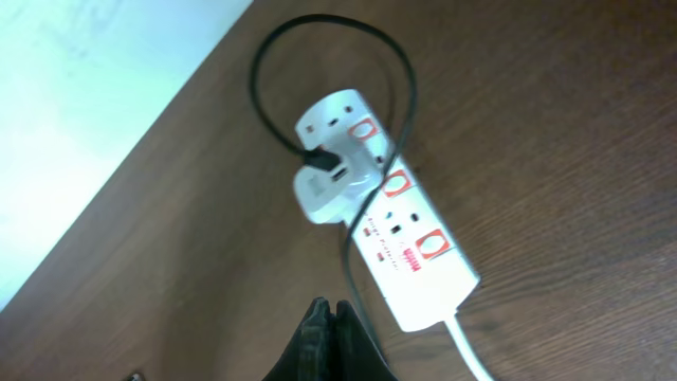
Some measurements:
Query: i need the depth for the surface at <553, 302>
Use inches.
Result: Its depth is about 9.0 inches.
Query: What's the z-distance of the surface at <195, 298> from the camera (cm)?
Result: Its depth is about 40.9 centimetres.
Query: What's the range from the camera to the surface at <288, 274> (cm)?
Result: Looks like 34.3 centimetres.
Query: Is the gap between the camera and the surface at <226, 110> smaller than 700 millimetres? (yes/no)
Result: Yes.
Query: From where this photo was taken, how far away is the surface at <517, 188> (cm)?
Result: 24.6 centimetres from the camera.
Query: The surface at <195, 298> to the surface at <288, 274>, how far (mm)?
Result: They're about 146 millimetres apart.
